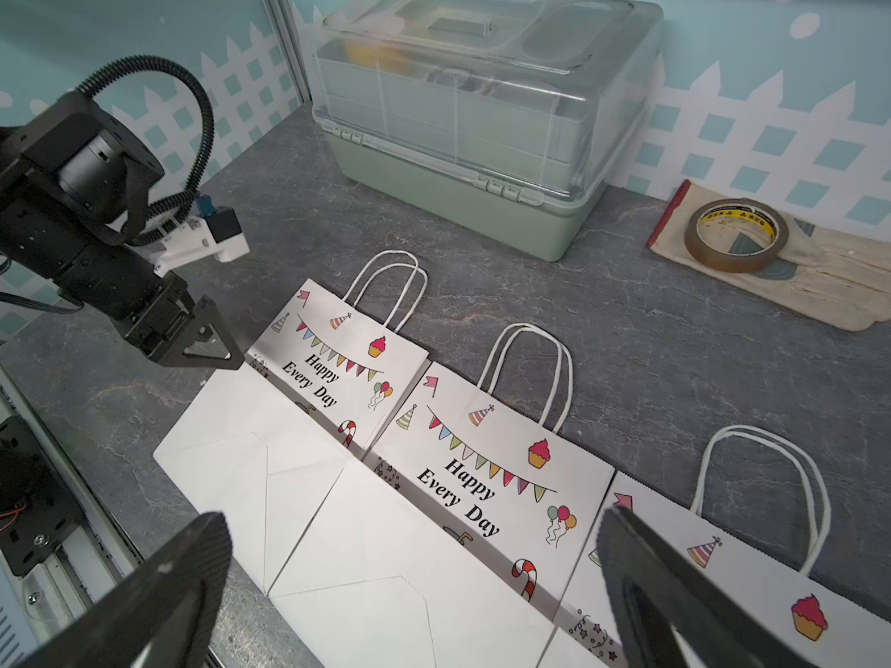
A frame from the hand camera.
What is the lateral distance, with direction, from the gripper tips to the white paper bag at column 341, row 362? Report lengths in cm. Round it. Answer: 9 centimetres left.
